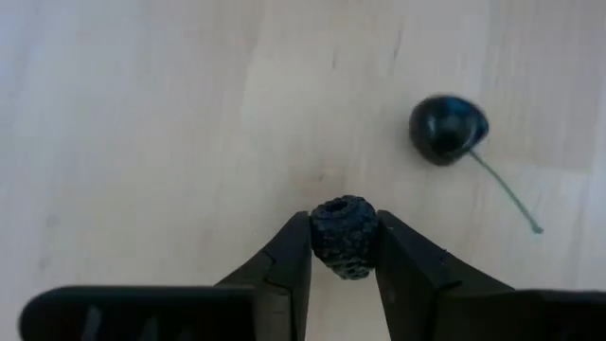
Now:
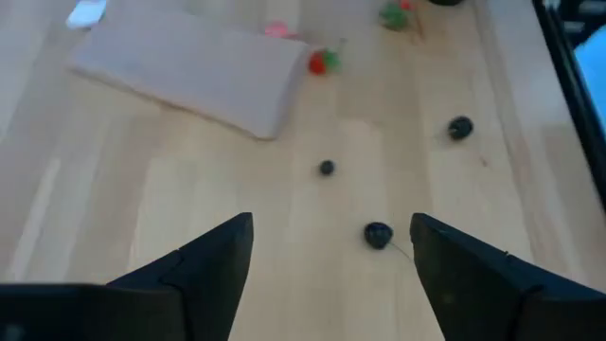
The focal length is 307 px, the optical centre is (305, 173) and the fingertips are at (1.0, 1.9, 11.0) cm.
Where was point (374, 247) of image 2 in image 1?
[428, 159]
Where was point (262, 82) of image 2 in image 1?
out of view
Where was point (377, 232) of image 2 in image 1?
[447, 121]
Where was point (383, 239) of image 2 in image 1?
[457, 139]
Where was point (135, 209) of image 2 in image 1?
out of view
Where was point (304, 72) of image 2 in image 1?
out of view
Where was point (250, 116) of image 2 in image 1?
out of view
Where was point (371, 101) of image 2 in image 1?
out of view
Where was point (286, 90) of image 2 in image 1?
out of view
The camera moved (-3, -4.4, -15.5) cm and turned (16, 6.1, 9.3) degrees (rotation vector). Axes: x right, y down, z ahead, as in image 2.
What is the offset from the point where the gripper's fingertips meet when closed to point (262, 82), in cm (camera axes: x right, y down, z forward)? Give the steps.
In image 1: out of view, so can't triangulate
Depth by eye: about 32.0 cm
Right of the camera = (x - centre x) * depth / focal length = (262 - 305) * 32.0 / 307 = -4.5 cm
Down from the camera = (y - centre y) * depth / focal length = (82 - 173) * 32.0 / 307 = -9.5 cm
Offset = (right, down, depth) - fingertips = (-4.5, -9.5, 32.0) - (1.0, 1.9, 11.0) = (-5.5, -11.4, 21.0) cm
Is that point where the fingertips would close? no
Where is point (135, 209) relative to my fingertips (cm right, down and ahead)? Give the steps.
In image 1: out of view, so can't triangulate
Depth by eye: about 27.9 cm
Right of the camera: about -15.6 cm
Down from the camera: about 3.3 cm
Offset = (right, down, depth) - fingertips = (-15.6, 3.3, 27.9) - (1.0, 1.9, 11.0) = (-16.6, 1.4, 16.9) cm
Is that point where the fingertips would close? no
